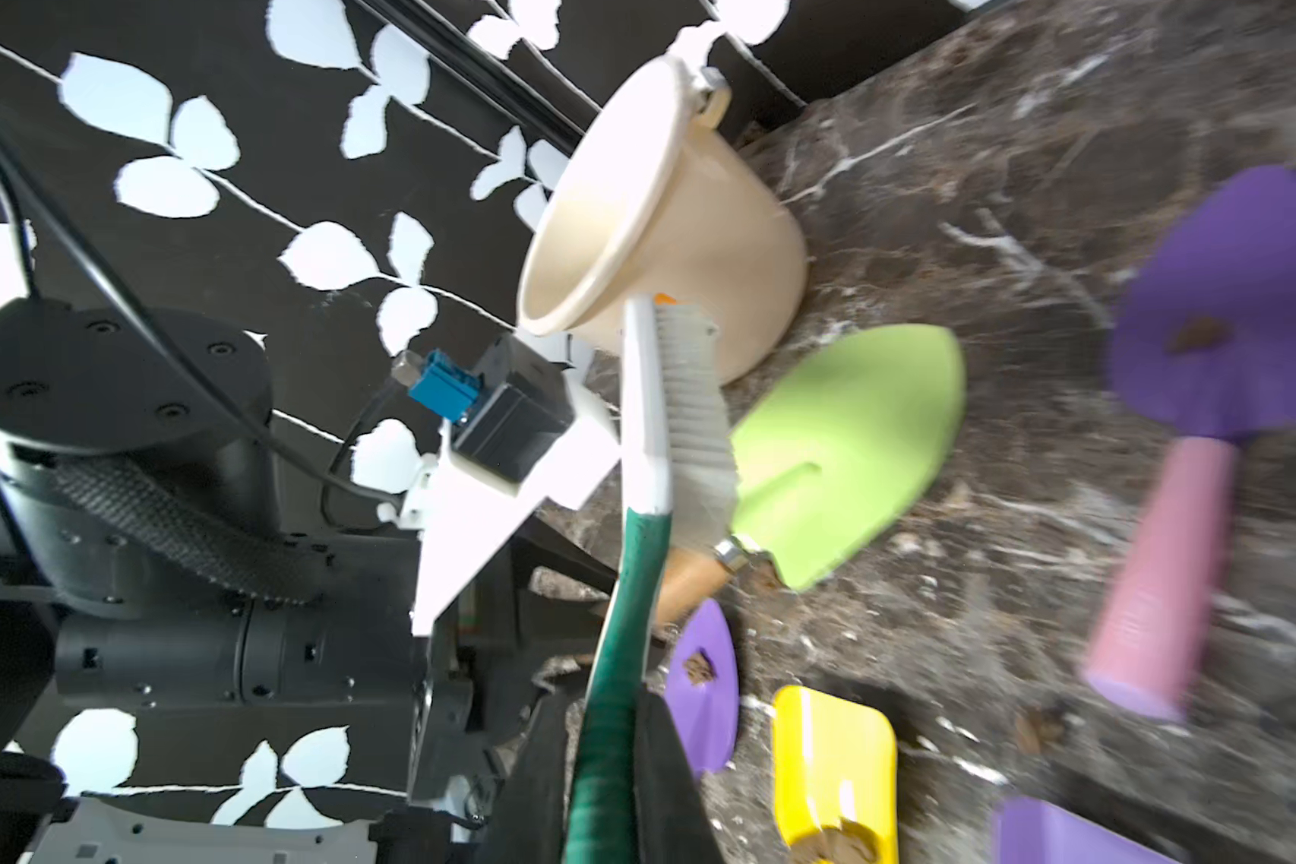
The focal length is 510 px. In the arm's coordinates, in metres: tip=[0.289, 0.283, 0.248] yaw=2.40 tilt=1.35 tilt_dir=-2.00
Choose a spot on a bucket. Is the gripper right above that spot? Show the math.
Bucket: at (661, 219)
Going straight down, the gripper lands at: (1071, 817)
Error right in the picture ~ -0.026 m
Error up in the picture ~ 0.283 m
Picture right, in the arm's axes = (cos(yaw), sin(yaw)) = (cos(2.40), sin(2.40)) = (-0.737, 0.675)
Picture up, in the arm's axes = (-sin(yaw), cos(yaw)) = (-0.675, -0.737)
Move = error right * picture right + error up * picture up = -0.026 * (-0.737, 0.675) + 0.283 * (-0.675, -0.737) = (-0.172, -0.226) m
New position = tip + move = (0.289, 0.283) + (-0.172, -0.226) = (0.117, 0.057) m
Length of the move = sqrt((-0.172)**2 + (-0.226)**2) = 0.284 m
Lined up (within 0.02 m)? 0.284 >= 0.02, so no
